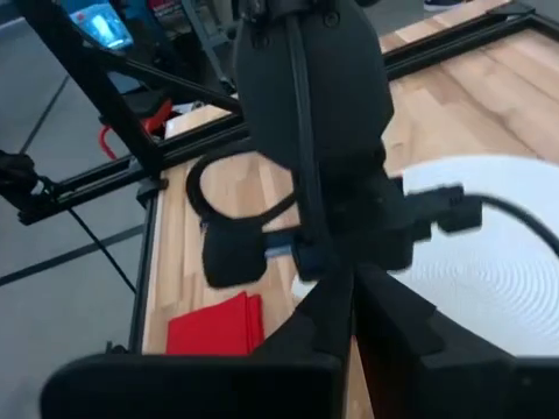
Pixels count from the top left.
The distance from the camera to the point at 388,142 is 22 in.
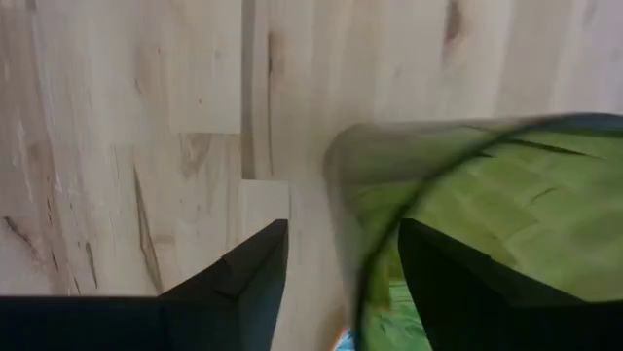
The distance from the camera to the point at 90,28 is 7 in.
